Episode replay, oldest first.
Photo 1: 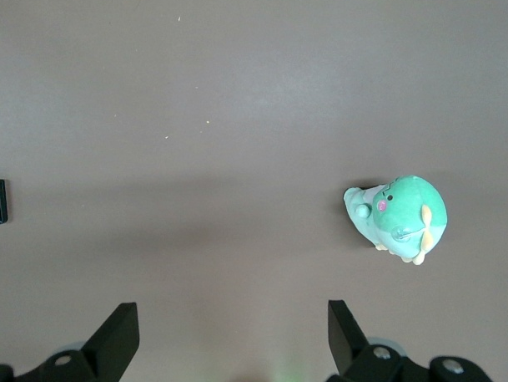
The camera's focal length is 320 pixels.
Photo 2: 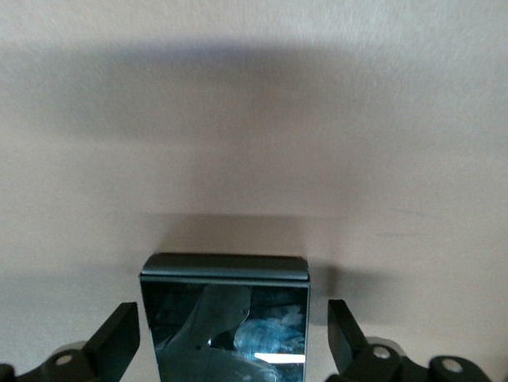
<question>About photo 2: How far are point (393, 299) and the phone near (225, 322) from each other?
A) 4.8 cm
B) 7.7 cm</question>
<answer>B</answer>
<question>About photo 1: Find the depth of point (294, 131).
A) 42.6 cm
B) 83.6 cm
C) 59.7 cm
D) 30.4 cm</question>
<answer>C</answer>
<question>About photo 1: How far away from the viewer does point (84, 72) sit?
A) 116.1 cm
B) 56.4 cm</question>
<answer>B</answer>
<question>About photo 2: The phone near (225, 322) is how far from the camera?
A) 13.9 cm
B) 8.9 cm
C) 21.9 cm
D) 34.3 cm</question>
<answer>A</answer>
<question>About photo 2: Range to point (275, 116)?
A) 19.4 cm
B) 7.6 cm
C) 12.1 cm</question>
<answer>C</answer>
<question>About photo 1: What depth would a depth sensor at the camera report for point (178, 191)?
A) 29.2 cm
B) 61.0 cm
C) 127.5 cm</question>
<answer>B</answer>
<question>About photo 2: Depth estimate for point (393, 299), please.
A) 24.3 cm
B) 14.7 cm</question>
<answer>B</answer>
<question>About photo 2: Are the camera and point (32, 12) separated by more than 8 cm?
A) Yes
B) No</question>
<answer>A</answer>
